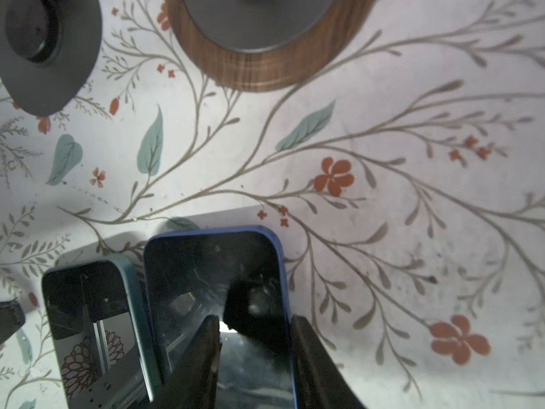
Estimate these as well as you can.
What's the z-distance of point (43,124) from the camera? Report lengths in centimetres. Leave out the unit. 12.6
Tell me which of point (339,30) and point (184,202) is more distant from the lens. point (184,202)
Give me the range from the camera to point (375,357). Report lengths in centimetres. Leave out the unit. 10.3
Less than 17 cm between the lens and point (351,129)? yes
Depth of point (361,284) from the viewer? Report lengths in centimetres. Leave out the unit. 10.1
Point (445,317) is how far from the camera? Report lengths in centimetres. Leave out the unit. 9.7
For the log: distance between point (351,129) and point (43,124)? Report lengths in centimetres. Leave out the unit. 17.4
